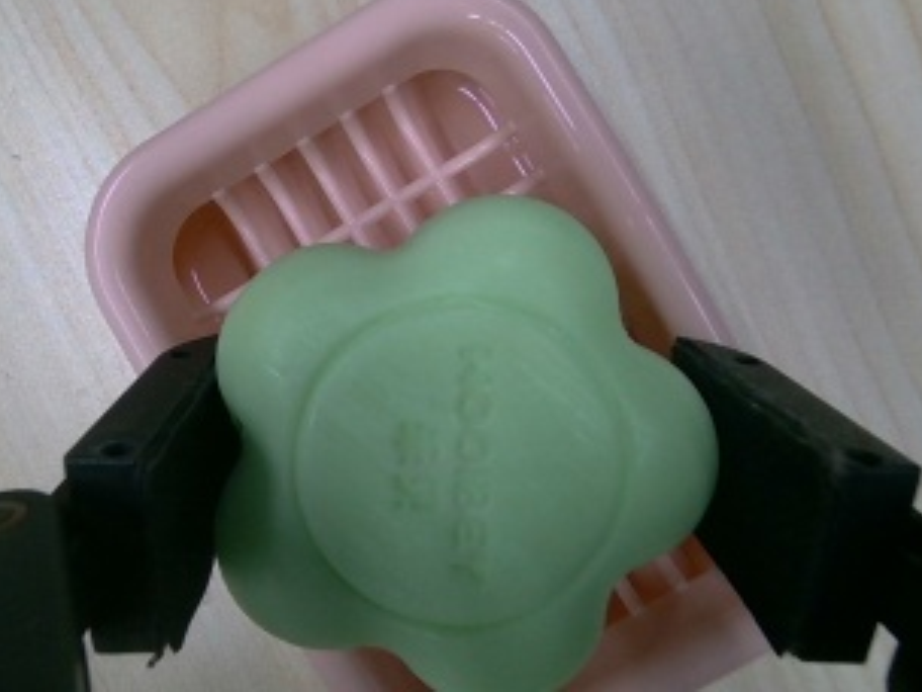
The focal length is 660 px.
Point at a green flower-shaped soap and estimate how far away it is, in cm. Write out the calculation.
Location: (474, 471)
Opposite edges: (247, 444), (714, 444)
Apparent size = 714 - 247 = 467 px
Physical size ≈ 5.3 cm
Distance = focal length × physical size / apparent size = 660 × 5.3 / 467 = 7.5 cm
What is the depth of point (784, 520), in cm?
7.1
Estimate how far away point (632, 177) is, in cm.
10.2
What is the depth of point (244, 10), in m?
0.14
